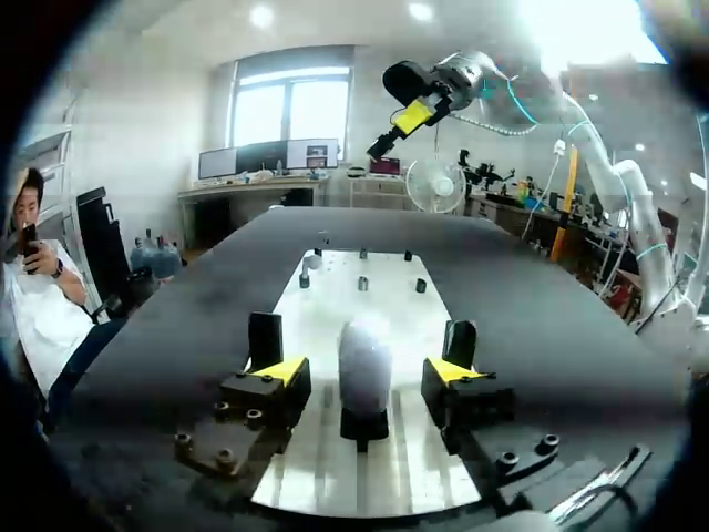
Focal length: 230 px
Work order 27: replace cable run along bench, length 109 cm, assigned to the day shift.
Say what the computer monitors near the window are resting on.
The monitors are on a desk.
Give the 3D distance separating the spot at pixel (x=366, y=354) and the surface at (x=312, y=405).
~60 millimeters
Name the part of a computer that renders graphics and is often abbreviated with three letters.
The GPU
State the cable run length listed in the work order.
109 cm
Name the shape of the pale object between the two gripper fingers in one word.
Oval
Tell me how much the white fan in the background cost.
The photo doesn't show what the fan cost, so I can't tell.
